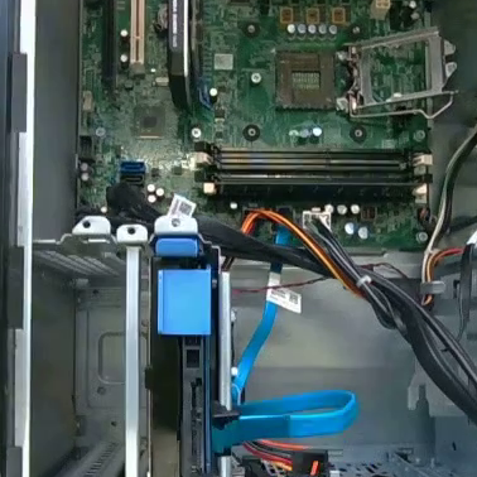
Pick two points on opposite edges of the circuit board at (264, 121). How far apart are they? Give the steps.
True span ≈ 24.5 cm
Opposite edges: (80, 118), (428, 125)
Span in pixels = √((428 − 80)² + (125 − 118)²) = 348 px
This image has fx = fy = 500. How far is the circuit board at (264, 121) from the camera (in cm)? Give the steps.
Depth = focal length × true span ÷ span in pixels = 500 × 24.5 ÷ 348 = 35.2 cm
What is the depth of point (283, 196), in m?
0.337
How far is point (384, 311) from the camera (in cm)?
28.7
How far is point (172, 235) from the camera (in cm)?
20.4
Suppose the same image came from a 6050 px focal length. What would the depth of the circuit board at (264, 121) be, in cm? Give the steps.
Depth = focal length × true span ÷ span in pixels = 6050 × 24.5 ÷ 348 = 425.9 cm
